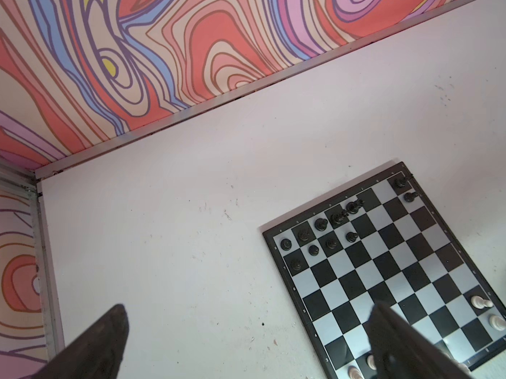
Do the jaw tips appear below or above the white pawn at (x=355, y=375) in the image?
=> above
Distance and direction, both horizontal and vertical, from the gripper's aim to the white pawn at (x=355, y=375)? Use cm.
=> right by 15.2 centimeters; down by 28.1 centimeters
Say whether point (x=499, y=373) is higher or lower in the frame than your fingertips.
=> lower
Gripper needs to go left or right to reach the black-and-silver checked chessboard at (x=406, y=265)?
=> right
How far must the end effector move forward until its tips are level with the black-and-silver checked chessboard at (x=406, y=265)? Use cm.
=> 22.0 centimeters
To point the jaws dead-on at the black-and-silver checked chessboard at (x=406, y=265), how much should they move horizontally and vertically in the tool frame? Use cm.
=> right by 25.6 centimeters; down by 19.4 centimeters
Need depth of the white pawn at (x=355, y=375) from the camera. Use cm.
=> 33.0 centimeters
